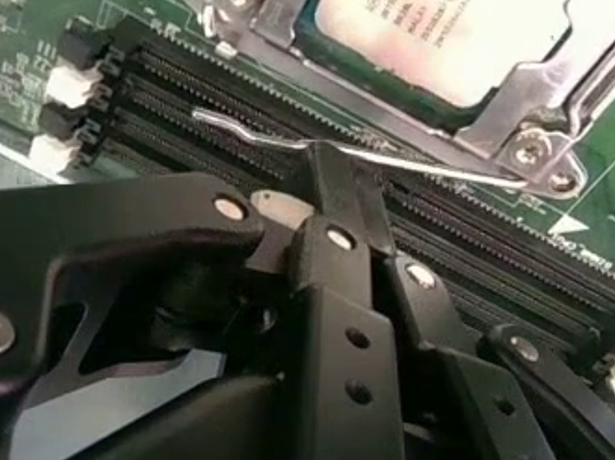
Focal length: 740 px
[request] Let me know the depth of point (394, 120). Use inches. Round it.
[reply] Depth: 7 inches.
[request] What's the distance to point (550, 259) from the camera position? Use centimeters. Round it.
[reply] Somewhere near 18 centimeters.
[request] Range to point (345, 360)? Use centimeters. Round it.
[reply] It's 9 centimeters away.
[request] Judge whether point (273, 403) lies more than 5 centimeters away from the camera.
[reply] yes
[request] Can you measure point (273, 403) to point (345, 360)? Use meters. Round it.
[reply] Around 0.01 meters.
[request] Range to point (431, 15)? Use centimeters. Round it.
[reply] I'd estimate 14 centimeters.
